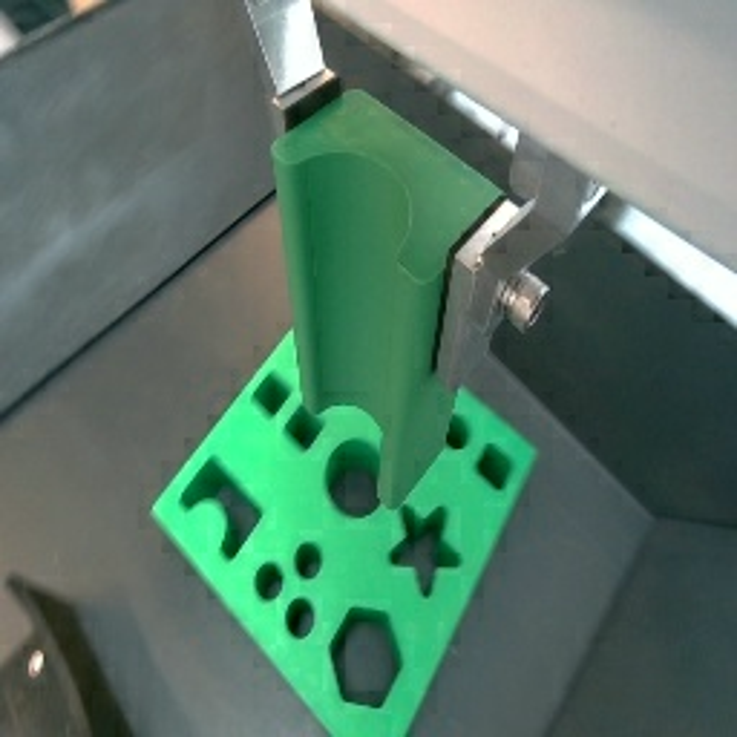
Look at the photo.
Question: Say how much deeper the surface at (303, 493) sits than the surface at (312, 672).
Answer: Looks like 2.0 inches.

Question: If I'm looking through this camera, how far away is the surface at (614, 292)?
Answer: 14.6 inches, roughly.

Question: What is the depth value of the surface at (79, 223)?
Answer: Close to 18.3 inches.

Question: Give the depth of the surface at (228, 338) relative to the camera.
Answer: I'd say 19.2 inches.

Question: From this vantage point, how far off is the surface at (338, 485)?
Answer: Depth: 16.4 inches.

